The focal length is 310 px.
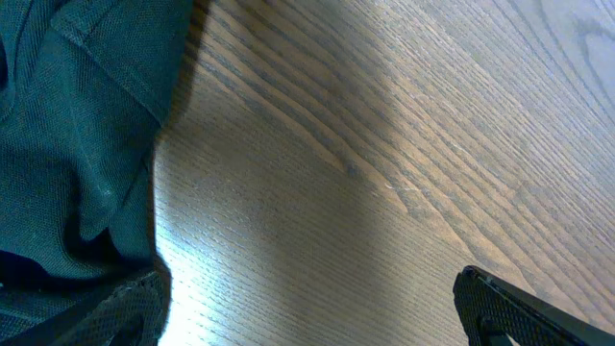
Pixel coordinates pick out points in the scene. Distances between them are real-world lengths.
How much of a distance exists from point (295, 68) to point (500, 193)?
0.666ft

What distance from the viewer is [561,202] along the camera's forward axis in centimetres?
29.4

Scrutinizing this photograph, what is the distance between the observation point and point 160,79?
0.467 feet

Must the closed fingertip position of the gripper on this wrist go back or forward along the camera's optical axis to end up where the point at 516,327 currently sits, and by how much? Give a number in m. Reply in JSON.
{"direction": "back", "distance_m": 0.026}

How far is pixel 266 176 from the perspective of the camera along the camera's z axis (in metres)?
0.199

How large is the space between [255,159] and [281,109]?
0.037m

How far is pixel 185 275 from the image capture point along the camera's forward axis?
0.181m

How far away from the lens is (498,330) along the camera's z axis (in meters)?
0.080

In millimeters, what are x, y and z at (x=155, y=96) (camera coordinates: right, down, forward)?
(-70, -35, 141)

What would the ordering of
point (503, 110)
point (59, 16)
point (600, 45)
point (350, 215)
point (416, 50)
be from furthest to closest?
point (600, 45) → point (503, 110) → point (416, 50) → point (350, 215) → point (59, 16)

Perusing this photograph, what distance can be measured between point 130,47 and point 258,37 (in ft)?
0.285

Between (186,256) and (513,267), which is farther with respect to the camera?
(513,267)

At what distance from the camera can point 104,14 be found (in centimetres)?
12.4

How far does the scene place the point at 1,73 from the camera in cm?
13.9

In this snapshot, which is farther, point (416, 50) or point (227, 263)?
point (416, 50)

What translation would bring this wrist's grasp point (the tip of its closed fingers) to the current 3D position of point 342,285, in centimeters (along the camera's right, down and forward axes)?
(2.3, 4.4, 12.1)

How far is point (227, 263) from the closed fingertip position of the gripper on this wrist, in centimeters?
10.9

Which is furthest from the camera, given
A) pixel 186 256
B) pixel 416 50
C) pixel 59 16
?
pixel 416 50

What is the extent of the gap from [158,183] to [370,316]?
0.552 ft

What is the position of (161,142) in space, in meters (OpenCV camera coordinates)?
(-0.085, -0.018, 0.179)

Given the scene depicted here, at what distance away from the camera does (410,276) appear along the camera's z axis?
9.24 inches

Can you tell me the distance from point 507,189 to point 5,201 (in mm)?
331

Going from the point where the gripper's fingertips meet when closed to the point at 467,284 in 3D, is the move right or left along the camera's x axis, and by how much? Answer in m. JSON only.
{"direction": "right", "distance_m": 0.046}

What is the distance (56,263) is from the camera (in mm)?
135

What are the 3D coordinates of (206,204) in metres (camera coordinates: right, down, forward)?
(-0.062, 0.018, 0.186)

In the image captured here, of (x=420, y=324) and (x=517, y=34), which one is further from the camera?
(x=517, y=34)

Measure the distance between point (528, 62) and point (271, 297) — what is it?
0.300 meters
